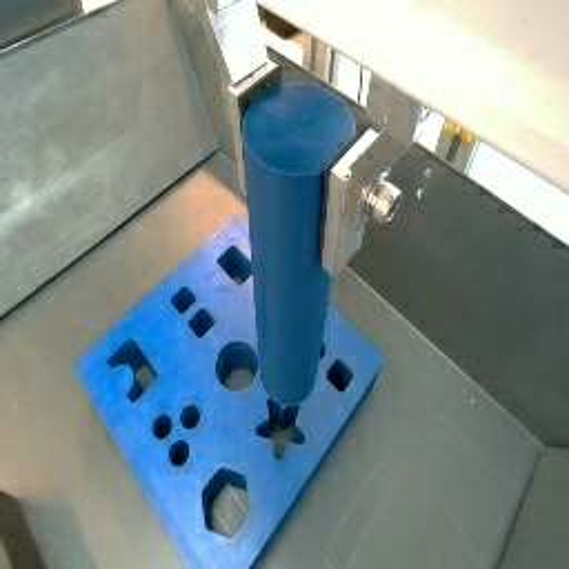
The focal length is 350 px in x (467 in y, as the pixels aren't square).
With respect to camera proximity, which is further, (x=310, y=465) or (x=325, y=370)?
(x=325, y=370)

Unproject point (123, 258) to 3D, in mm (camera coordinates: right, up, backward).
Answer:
(-214, 26, -478)

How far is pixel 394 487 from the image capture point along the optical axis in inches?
13.87

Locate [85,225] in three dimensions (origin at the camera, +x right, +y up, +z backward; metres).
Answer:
(-0.266, 0.061, -0.476)

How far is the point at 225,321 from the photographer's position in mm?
379

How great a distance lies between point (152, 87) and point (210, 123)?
0.316 ft

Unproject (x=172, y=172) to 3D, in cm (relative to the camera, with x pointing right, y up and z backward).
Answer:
(-16.5, 13.1, -54.0)

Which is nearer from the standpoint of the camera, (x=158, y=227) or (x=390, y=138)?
(x=390, y=138)

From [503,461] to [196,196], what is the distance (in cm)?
47.0

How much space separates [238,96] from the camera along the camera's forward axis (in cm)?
12.2

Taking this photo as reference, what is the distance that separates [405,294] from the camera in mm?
430

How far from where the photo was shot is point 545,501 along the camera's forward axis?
1.064 feet

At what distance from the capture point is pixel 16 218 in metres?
0.434

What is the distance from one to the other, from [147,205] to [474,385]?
18.85 inches

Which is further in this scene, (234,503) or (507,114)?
(234,503)

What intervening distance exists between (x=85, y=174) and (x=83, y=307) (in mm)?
142

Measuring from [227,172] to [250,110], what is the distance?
0.451 m

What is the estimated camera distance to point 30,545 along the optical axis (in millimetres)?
314

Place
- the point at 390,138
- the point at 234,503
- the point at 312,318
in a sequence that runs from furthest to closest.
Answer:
the point at 234,503 → the point at 312,318 → the point at 390,138

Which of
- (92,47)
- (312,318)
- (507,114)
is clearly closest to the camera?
(507,114)

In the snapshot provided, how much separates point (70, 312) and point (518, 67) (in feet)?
1.605

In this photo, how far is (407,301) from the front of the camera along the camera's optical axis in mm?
431

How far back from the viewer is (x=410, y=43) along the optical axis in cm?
7.5
